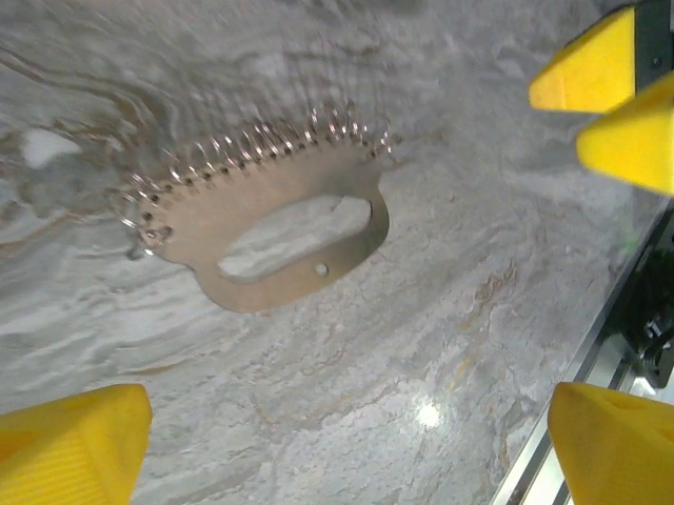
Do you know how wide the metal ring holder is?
9.8 cm

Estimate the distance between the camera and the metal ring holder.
21.8 cm

